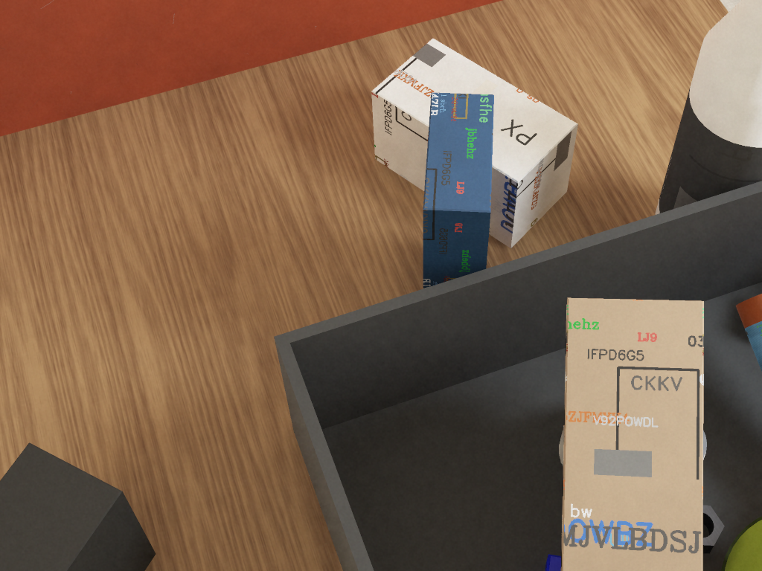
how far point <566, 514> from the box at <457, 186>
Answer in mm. ~190 mm
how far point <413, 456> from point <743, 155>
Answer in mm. ~277 mm
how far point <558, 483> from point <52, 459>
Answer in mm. ~308 mm
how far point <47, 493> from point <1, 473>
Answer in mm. ~130 mm
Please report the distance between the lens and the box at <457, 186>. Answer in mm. The box at <457, 186> sits about 654 mm away.
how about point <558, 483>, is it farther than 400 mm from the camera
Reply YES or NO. YES
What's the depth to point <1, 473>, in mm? That's 750 mm.
